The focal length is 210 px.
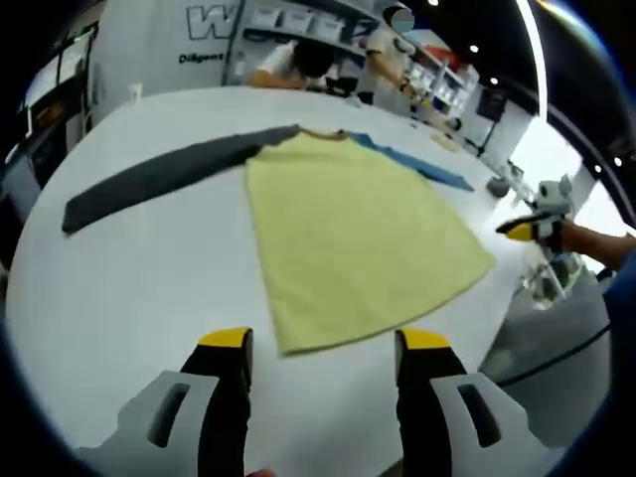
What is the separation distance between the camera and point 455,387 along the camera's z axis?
49mm

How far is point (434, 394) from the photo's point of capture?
0.156 feet

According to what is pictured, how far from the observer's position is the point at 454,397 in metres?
0.04

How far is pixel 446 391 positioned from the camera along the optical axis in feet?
0.16
